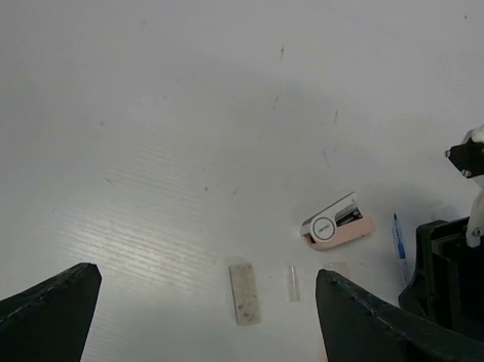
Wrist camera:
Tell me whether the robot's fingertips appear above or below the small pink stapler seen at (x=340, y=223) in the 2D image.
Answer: below
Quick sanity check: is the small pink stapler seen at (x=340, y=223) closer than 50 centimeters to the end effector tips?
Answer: yes
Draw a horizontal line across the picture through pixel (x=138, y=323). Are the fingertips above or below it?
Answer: above
